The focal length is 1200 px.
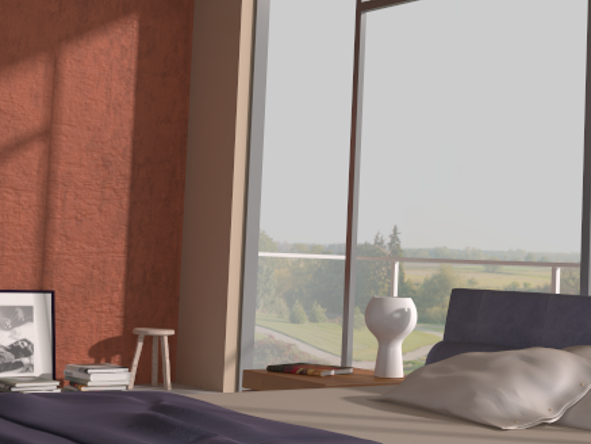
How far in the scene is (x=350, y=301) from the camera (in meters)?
6.29

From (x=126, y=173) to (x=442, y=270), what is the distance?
16.9 m

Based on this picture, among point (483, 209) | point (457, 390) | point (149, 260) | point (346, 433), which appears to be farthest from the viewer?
point (483, 209)

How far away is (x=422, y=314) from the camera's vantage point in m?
23.7

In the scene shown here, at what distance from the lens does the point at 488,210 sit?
23.7 metres

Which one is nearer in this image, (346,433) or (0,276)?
(346,433)

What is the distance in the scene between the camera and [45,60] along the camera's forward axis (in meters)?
7.05

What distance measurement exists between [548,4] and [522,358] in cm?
2083

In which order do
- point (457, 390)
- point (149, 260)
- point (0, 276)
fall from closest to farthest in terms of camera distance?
point (457, 390) → point (0, 276) → point (149, 260)

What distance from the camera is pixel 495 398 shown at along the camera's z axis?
370 cm

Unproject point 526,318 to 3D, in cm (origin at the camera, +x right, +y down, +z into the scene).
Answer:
(88, 37, 453)

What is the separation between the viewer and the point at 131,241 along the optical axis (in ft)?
24.1

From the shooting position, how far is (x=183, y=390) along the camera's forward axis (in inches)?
279

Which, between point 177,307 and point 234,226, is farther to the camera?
point 177,307

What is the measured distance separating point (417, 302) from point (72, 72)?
1719cm

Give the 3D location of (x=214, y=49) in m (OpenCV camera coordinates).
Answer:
(-0.49, -1.05, 7.33)

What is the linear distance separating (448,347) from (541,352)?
80 cm

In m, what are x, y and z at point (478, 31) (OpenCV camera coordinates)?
(3.66, -3.82, 23.79)

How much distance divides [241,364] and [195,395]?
284 centimetres

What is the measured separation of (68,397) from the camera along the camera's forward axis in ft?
12.7

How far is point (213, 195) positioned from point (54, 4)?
142 cm

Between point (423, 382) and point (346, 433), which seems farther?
point (423, 382)

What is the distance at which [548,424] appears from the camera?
3.69 m
